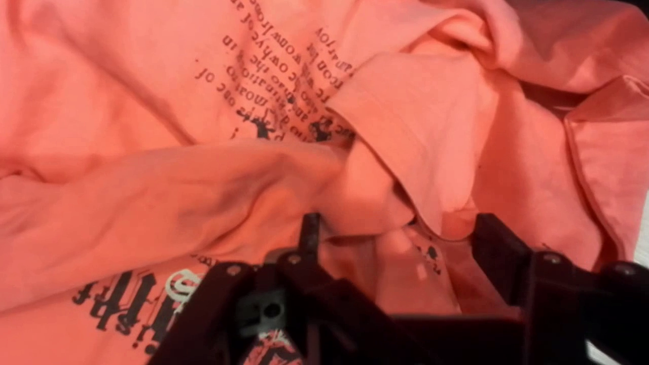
Estimate the camera's range to the spot at pixel (531, 25). Answer in mm.
190
how far away is the spot at pixel (550, 218) from the camera in this shot
Answer in mm.
173
Who's farther from the camera here, the spot at pixel (363, 84) or the spot at pixel (105, 161)?
spot at pixel (105, 161)
Check which of the spot at pixel (201, 201) and the spot at pixel (593, 141) is farther from the camera.
spot at pixel (593, 141)
